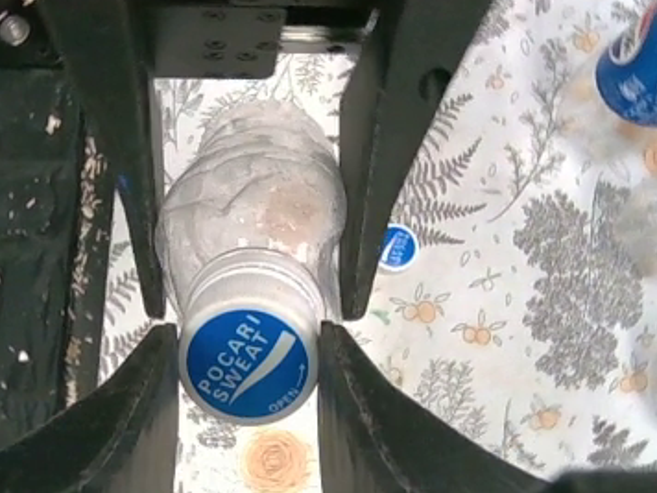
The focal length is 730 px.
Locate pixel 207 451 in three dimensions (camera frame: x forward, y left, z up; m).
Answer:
(0.423, 0.072, -0.121)

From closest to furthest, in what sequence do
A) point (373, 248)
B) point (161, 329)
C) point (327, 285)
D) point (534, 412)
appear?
1. point (161, 329)
2. point (327, 285)
3. point (373, 248)
4. point (534, 412)

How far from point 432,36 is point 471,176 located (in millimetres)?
302

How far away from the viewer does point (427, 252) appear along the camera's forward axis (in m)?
0.455

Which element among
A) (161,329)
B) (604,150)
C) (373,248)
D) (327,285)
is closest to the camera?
(161,329)

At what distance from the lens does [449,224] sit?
0.459m

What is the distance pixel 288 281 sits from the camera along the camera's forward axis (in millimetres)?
154

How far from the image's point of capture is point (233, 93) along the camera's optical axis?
0.464m

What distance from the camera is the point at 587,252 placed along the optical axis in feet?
1.517

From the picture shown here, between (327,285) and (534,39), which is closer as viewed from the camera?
(327,285)

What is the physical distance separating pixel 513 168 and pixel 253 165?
1.006 feet

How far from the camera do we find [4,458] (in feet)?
0.254

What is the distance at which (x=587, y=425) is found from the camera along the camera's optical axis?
1.451 feet

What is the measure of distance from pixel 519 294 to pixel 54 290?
0.943 feet

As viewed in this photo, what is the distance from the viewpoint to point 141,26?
0.184 m

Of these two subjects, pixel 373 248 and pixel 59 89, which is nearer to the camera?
pixel 373 248

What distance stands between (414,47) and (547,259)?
313 mm

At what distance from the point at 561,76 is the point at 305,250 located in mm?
362

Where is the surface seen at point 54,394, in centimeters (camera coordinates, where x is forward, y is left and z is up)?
(42.8, 16.7, -9.0)

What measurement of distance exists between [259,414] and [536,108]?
1.252 ft

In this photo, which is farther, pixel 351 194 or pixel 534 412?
pixel 534 412

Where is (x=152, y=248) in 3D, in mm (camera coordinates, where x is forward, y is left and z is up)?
(199, 49, -1)

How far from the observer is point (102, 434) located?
0.086 meters
